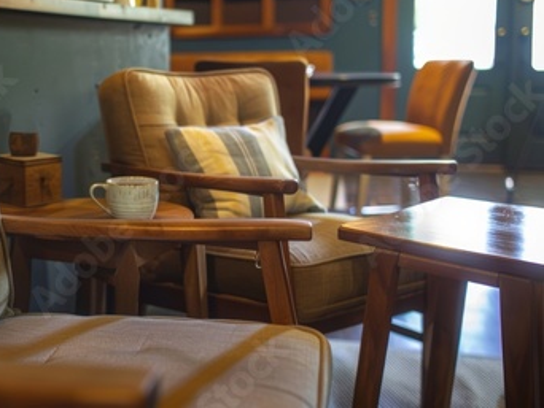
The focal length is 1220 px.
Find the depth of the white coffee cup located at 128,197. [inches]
82 in
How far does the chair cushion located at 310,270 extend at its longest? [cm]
52 cm
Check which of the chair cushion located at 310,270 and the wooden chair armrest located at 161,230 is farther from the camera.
the chair cushion
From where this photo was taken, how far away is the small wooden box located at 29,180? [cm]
227 cm
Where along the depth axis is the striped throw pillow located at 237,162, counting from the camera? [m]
2.48 m
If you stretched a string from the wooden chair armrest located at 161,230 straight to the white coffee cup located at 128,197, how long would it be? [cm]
18 cm
